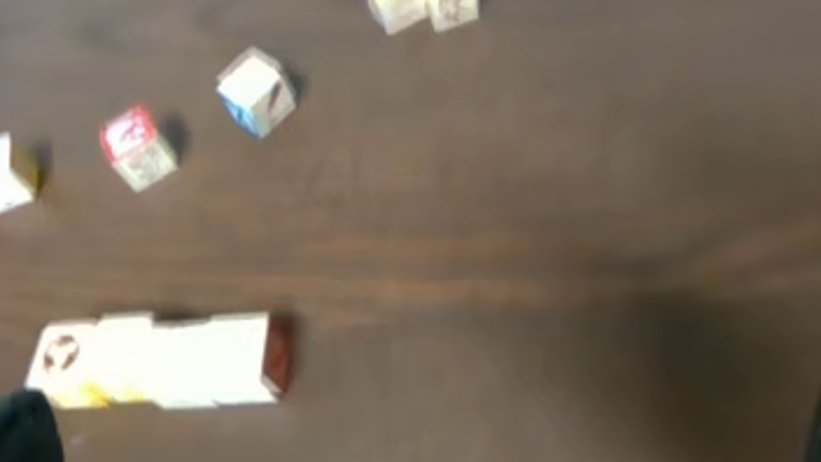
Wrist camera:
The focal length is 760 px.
Tell me if the red-faced cube at column 136, row 150 is wider than 70 millimeters.
Options: Yes | No
No
